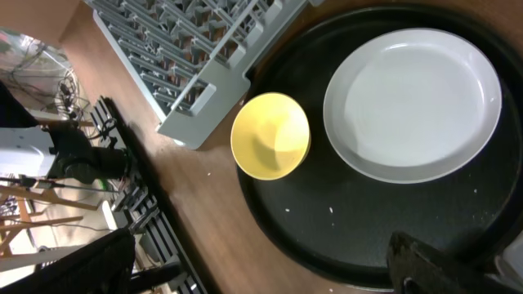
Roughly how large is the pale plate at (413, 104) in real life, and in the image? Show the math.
True span ≈ 18.5 cm
Opposite edges: (412, 29), (412, 182)
Span in the image = 182 - 29 = 153 px
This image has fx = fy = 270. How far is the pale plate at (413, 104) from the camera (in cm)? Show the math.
Depth = focal length * true span / span in the image = 270 * 18.5 / 153 = 32.6 cm
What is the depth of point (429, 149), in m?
0.313
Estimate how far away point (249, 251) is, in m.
0.415
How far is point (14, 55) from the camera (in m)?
1.887
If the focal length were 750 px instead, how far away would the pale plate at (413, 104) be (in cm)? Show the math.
Depth = focal length * true span / span in the image = 750 * 18.5 / 153 = 90.7 cm
